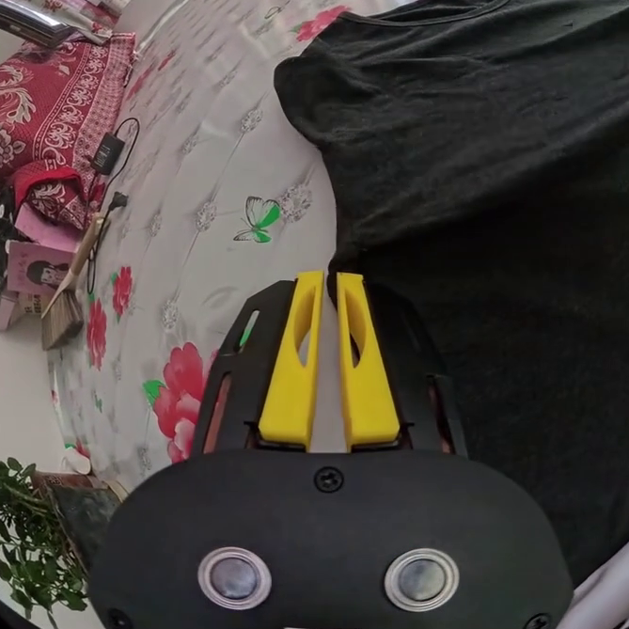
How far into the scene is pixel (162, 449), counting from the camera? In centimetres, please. Approx. 29.2 centimetres.
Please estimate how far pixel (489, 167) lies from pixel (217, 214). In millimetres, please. Approx. 242 millimetres.
